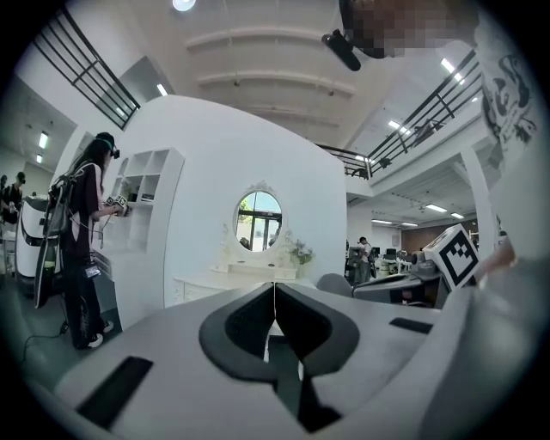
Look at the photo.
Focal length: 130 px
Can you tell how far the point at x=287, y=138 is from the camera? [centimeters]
137.8
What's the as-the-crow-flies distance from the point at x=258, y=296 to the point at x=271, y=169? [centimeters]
132.1
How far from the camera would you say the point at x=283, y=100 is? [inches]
147.3
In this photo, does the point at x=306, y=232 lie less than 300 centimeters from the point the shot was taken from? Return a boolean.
true
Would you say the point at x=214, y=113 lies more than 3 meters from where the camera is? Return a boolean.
false
